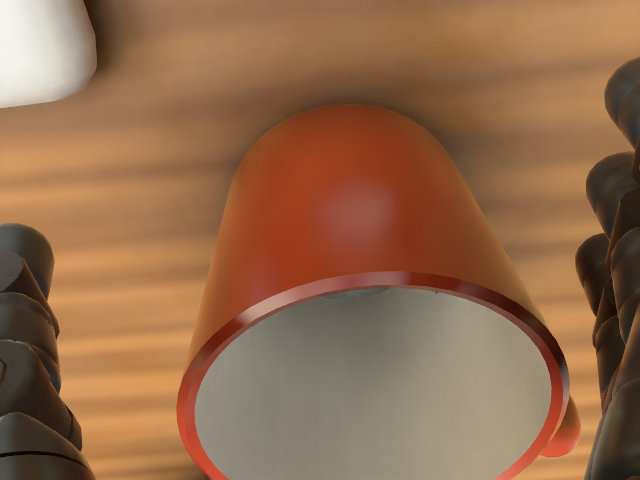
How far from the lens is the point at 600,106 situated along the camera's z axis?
185mm

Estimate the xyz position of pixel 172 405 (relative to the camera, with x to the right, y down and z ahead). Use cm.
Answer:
(-7.2, 8.1, 26.5)

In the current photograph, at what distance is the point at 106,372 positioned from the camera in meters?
0.25

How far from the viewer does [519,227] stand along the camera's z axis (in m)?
0.21

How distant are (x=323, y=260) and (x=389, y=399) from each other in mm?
91

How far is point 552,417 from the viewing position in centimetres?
12.7

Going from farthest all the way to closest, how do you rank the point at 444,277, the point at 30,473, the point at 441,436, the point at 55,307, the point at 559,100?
the point at 55,307 → the point at 559,100 → the point at 441,436 → the point at 444,277 → the point at 30,473

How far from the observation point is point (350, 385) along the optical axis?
18.7 centimetres

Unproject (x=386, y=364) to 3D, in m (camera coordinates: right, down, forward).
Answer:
(0.023, 0.044, 0.192)

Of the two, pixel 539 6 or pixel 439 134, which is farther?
pixel 439 134

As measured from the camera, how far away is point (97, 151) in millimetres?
188

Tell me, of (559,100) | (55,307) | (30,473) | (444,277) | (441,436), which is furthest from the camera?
(55,307)

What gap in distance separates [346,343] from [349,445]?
4.3cm

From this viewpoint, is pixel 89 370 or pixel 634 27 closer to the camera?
pixel 634 27

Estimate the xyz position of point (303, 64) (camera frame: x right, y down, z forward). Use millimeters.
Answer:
(-5, -56, 174)

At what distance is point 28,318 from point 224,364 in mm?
62

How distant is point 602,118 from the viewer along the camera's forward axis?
18.8 cm

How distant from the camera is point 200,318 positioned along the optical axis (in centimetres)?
12.6

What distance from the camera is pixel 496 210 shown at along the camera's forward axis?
208 millimetres

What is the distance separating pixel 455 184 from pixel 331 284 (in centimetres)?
6.4

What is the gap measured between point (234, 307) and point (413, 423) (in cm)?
8.8

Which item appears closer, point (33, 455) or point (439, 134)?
point (33, 455)

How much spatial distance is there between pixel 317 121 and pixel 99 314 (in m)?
0.13
